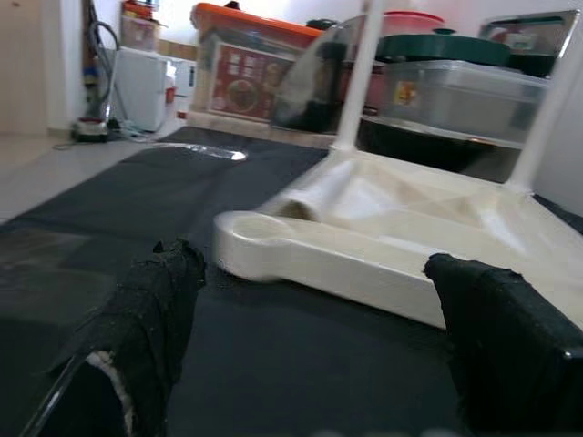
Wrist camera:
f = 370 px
<question>Is the separation between the surface at (360,61) and the camera under 2 metres?</question>
<answer>yes</answer>
<question>Which is nearest the camera out of the surface at (293,382) and the surface at (190,164)? Answer in a sentence.</question>
<answer>Between the surface at (293,382) and the surface at (190,164), the one more in the foreground is the surface at (293,382).</answer>
<question>depth from camera for the surface at (565,342)
Answer in a sentence.</question>
<answer>As far as I can tell, the surface at (565,342) is 0.061 metres from the camera.</answer>
<question>please estimate depth for the surface at (323,107)
Answer in a sentence.</question>
<answer>The distance between the lens and the surface at (323,107) is 1.140 metres.</answer>
<question>Camera-to-surface at (414,131) range? Answer in a sentence.</question>
<answer>The distance between the lens and the surface at (414,131) is 0.819 metres.</answer>
